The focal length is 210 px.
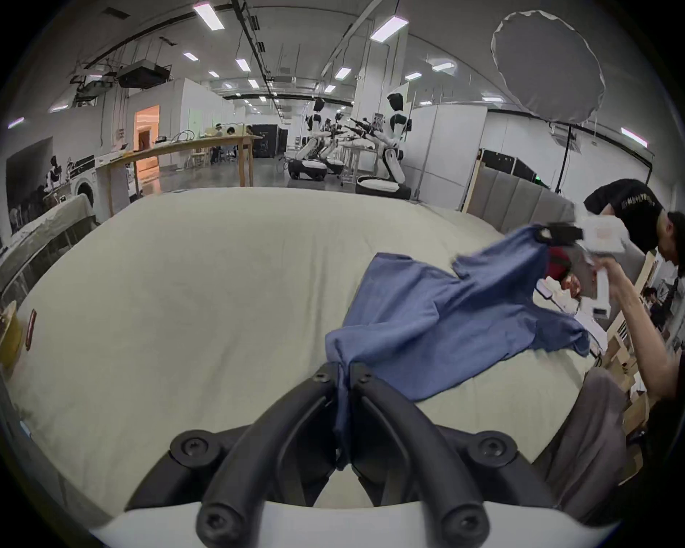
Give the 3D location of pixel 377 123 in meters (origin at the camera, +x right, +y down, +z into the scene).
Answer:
(0.946, -4.017, 4.513)

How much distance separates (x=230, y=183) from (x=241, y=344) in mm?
3871

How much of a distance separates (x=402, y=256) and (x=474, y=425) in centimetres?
35.3

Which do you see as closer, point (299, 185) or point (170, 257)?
point (170, 257)

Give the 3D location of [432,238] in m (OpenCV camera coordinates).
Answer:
(0.304, -0.120, 0.643)

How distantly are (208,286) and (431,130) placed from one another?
3783 mm

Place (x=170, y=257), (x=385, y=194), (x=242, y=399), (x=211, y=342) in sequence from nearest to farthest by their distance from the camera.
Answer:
(x=242, y=399)
(x=211, y=342)
(x=170, y=257)
(x=385, y=194)

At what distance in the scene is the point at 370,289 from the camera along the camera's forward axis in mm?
338

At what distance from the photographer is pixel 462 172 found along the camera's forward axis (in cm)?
230.7

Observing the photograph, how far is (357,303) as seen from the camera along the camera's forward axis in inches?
12.07

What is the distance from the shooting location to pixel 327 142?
4.196 metres

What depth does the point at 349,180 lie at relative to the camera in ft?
12.819

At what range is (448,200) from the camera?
2661 millimetres

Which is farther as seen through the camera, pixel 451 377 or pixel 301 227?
pixel 301 227

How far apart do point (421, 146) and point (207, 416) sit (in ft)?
13.059

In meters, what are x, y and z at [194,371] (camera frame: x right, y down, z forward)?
(-0.168, 0.110, 0.177)

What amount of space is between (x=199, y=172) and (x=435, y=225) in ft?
19.403

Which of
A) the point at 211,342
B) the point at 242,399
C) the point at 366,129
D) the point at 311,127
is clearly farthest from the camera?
the point at 311,127

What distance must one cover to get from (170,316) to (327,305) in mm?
243

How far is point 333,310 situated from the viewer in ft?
0.988

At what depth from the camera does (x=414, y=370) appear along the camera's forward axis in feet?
0.735

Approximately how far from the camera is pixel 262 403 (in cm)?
17.1

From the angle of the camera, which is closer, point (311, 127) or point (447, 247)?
point (447, 247)
